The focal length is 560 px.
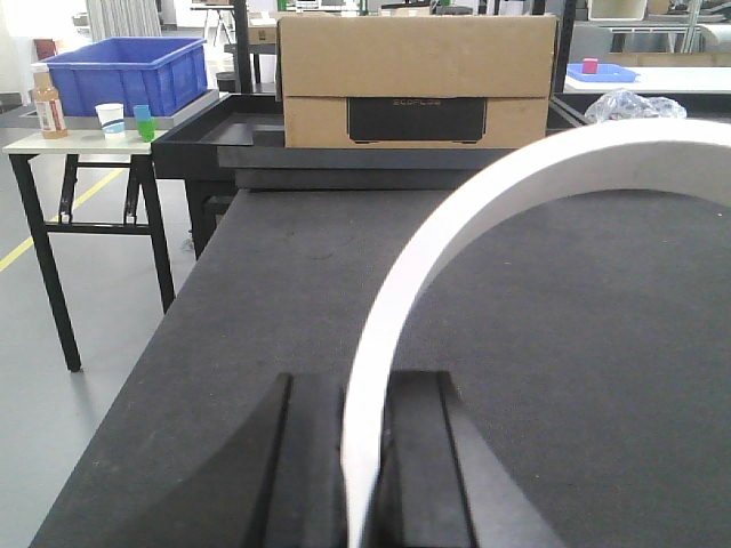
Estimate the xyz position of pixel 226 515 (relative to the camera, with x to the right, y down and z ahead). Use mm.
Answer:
(-15, 33, 69)

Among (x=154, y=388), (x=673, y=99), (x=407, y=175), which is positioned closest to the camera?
(x=154, y=388)

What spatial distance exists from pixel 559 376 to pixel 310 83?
64.2 centimetres

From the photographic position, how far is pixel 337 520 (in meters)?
0.07

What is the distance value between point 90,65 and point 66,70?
71 mm

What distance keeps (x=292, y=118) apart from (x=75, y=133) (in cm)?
85.5

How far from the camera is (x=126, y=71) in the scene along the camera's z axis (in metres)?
1.52

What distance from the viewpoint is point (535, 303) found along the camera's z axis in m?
0.68

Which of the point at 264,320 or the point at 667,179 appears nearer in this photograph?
the point at 667,179

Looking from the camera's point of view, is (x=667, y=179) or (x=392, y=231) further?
(x=392, y=231)

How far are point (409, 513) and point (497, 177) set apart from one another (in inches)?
2.68

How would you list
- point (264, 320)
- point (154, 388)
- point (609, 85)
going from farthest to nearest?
point (609, 85) > point (264, 320) > point (154, 388)

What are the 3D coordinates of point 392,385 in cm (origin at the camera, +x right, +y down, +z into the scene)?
(0.7, 2.3, 9.6)

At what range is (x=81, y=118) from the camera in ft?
5.17

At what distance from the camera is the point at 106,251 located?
249.7cm

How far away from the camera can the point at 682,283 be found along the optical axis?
0.72 metres

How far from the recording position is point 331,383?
0.322 feet

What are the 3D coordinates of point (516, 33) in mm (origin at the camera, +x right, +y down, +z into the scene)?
(270, -351, 938)

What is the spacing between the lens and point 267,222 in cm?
91.3

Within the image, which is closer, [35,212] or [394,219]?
[394,219]

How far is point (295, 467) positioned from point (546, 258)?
75.7 centimetres

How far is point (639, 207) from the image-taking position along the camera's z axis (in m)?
0.95

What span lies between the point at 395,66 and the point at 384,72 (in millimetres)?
21
